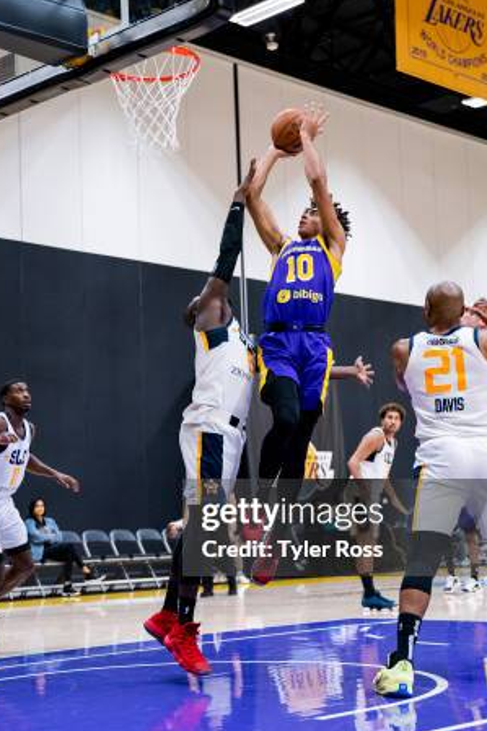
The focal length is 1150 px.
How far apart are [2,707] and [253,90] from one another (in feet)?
52.5

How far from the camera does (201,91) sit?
1964 centimetres

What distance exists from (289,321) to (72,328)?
37.2 ft

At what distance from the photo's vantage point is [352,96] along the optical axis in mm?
22096

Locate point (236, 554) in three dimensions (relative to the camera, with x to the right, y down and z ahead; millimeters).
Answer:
(-73, 2113, 12846)

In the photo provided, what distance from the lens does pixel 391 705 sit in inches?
222

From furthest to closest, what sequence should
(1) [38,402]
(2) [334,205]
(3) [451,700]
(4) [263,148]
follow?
(4) [263,148] → (1) [38,402] → (2) [334,205] → (3) [451,700]

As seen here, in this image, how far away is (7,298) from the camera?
16857 millimetres

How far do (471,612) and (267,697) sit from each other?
500cm

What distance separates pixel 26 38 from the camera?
7696mm

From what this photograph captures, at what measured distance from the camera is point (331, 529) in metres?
19.6

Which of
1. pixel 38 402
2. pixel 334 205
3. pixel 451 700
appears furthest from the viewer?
pixel 38 402

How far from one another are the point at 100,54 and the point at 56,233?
9.70 metres

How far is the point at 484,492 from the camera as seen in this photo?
6.17 m

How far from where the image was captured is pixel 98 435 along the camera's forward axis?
58.1ft

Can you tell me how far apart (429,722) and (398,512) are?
15.0m

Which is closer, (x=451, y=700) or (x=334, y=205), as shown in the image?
(x=451, y=700)

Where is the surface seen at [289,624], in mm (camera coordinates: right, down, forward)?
(408, 2317, 10269)

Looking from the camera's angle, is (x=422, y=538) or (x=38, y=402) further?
(x=38, y=402)

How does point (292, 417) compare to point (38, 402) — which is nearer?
point (292, 417)

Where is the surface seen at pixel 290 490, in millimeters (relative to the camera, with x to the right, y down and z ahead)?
(294, 780, 7140)

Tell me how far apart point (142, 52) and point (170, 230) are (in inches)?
434

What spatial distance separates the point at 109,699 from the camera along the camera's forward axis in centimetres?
620
